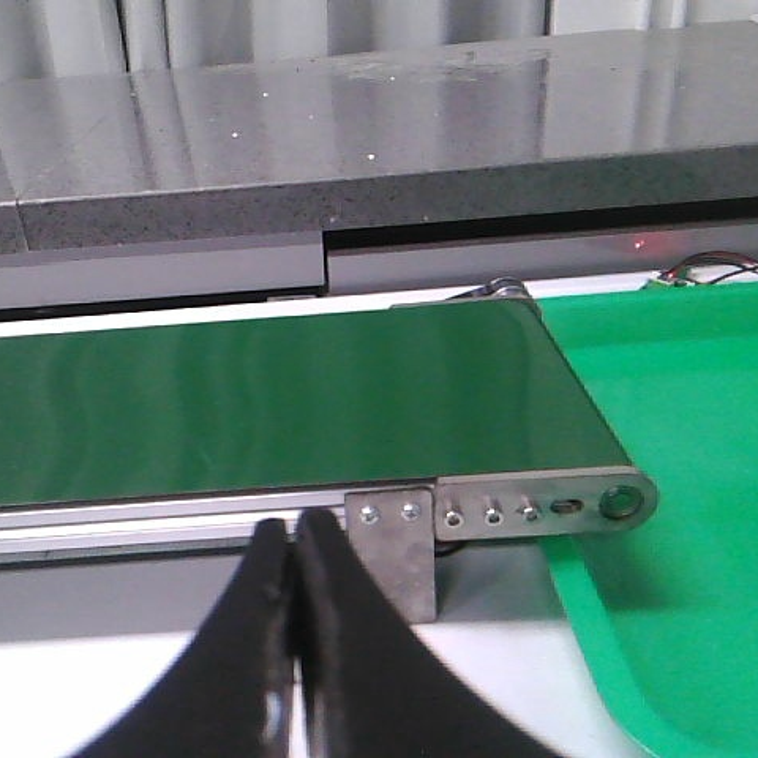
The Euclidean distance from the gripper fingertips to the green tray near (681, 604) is 261 mm.
